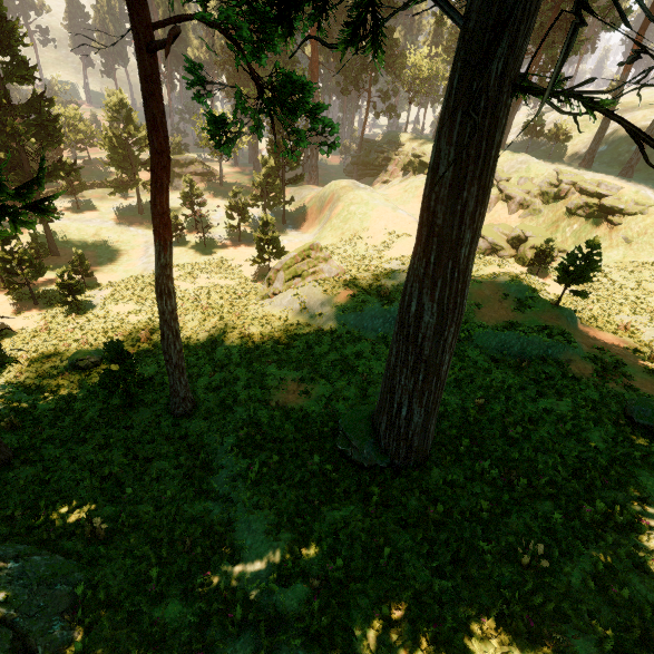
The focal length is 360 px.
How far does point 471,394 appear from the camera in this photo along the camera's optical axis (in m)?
14.4

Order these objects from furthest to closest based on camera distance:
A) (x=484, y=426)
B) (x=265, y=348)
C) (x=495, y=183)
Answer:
(x=495, y=183) > (x=265, y=348) > (x=484, y=426)

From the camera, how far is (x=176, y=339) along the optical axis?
13401 millimetres

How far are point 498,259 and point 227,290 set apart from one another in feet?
85.8

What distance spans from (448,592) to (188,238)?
136ft

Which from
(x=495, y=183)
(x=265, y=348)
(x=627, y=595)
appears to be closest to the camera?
(x=627, y=595)

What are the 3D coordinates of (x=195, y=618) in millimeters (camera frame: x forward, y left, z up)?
(7945, 2937, -6499)

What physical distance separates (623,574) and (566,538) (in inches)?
47.3

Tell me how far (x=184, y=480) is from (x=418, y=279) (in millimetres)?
9923

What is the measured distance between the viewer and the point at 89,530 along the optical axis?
964 centimetres

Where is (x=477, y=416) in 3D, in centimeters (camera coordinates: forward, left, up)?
(1319, -547, -324)

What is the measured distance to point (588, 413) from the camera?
1269cm

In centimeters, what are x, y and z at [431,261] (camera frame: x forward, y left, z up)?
(830, -242, 153)

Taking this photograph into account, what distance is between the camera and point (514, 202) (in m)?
37.9

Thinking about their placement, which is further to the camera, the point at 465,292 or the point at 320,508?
the point at 320,508

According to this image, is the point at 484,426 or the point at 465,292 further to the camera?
the point at 484,426

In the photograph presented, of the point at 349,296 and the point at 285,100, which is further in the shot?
the point at 349,296

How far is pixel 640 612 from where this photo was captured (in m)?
7.29

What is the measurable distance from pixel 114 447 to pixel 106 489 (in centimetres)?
236

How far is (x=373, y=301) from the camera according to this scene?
2130cm

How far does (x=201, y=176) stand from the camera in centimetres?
5496

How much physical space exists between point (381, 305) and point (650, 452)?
12.4 meters

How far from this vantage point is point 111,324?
23.9m
